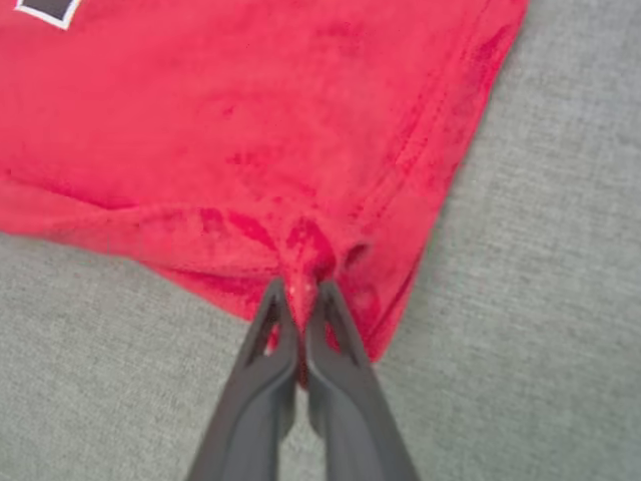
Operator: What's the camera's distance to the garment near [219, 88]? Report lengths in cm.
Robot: 16.0
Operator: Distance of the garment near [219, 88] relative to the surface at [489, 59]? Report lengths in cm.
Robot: 8.3
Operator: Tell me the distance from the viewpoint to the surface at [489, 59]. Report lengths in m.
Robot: 0.147
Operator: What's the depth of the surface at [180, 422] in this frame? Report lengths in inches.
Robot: 5.8
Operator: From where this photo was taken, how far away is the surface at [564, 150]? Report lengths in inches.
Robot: 5.5
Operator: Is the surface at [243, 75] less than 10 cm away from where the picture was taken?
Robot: No
